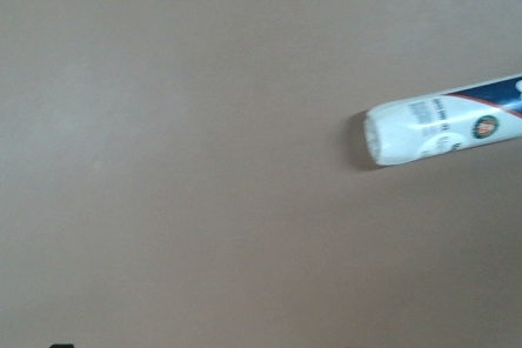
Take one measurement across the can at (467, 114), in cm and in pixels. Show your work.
Physical span ~ 6.9 cm
Edges: (461, 87), (474, 145)
Apparent span = sqrt((474 - 461)**2 + (145 - 87)**2) = 59 px
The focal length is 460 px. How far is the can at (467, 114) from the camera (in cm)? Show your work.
Depth = focal length * physical span / apparent span = 460 * 6.9 / 59 = 53.8 cm
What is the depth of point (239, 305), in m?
0.633
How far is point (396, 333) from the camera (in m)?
0.637
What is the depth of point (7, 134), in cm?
59.3
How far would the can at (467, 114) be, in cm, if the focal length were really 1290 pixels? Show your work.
Depth = focal length * physical span / apparent span = 1290 * 6.9 / 59 = 150.9 cm
